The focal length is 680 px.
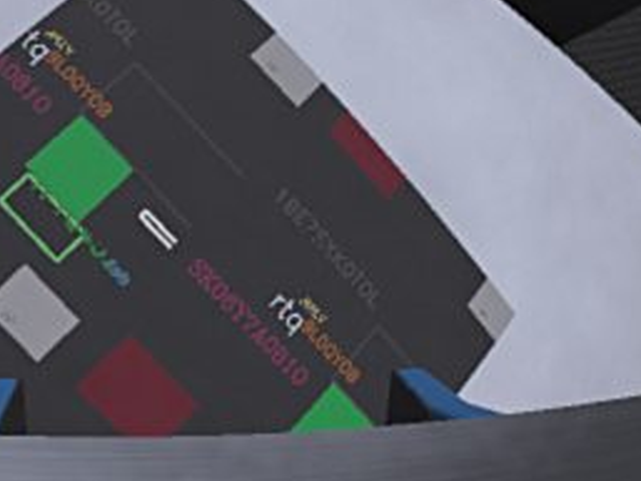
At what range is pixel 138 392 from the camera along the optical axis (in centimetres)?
16.6

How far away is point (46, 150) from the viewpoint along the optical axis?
162 mm

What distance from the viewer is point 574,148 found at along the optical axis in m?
0.285

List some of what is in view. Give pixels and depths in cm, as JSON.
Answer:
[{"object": "book", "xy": [106, 247], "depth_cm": 16.6}]

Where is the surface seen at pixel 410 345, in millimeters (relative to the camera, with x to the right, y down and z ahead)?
(27, 31, 202)

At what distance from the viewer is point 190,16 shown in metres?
0.183

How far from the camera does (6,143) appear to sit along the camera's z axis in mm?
158

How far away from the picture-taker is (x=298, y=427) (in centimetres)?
18.4

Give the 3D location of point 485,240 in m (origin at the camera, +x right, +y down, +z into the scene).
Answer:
(0.063, 0.000, 0.257)

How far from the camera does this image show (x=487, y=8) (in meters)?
0.273

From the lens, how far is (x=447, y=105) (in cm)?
25.7
